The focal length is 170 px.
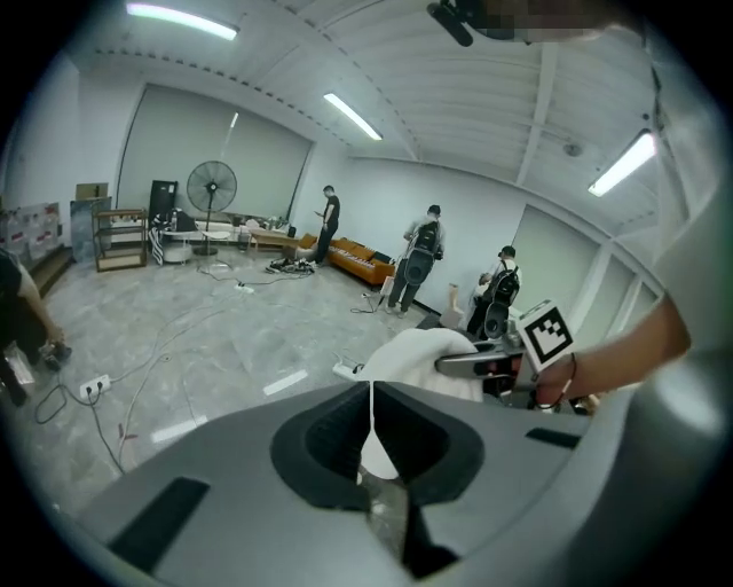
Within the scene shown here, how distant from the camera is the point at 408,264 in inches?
91.99

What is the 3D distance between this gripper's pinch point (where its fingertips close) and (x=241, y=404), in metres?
1.114

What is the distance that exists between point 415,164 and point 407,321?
125.76 inches

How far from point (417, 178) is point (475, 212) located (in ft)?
4.517

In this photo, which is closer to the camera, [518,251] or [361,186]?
[518,251]

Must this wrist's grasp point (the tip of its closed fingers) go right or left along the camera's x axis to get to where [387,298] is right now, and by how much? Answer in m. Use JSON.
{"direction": "right", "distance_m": 0.336}

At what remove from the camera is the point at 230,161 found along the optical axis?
7.272 feet

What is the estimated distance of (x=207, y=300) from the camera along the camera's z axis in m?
1.335

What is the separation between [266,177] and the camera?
2915mm

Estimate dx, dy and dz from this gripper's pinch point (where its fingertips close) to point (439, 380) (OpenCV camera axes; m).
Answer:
(0.090, 0.067, 0.108)

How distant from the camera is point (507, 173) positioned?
2075 millimetres

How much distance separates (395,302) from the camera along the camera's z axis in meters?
2.588

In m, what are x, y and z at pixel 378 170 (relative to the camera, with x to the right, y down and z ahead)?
(0.224, -2.889, 3.521)

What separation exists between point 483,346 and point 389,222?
368.0 centimetres

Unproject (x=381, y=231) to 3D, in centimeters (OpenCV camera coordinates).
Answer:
(28.8, -139.2, 367.2)

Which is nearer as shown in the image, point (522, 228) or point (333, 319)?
point (333, 319)

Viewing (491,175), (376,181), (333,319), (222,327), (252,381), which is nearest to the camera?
(252,381)

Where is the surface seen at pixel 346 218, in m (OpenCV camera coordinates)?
(-0.566, -1.914, 4.137)

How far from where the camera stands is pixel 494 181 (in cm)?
234.8

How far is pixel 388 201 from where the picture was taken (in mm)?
3493

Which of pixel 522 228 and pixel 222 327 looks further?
pixel 522 228

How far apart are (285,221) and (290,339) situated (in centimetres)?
333.6

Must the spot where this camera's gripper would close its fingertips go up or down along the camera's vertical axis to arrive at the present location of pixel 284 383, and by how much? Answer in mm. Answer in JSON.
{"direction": "down", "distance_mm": 533}

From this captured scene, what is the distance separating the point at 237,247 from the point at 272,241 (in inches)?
38.62

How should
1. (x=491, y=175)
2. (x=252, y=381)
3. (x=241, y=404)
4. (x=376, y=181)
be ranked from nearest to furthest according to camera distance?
(x=241, y=404) < (x=252, y=381) < (x=491, y=175) < (x=376, y=181)

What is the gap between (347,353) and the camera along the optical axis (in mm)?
1488

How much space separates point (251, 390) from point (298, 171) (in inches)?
171.76
